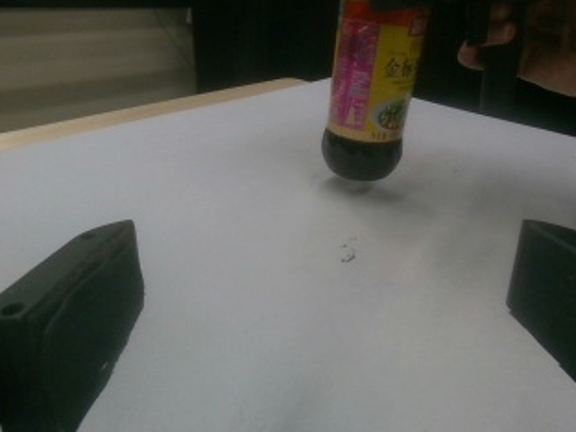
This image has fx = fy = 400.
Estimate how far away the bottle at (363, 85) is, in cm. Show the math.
Real size ~ 5.7 cm
Edge pixels: (333, 80), (411, 95)
Apparent size = sqrt((411 - 333)**2 + (95 - 80)**2) = 79 px
Distance from the camera = focal length * real size / apparent size = 400 * 5.7 / 79 = 28.9 cm
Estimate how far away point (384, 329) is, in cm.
21.4
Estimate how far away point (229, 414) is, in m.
0.17
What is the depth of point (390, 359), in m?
0.20
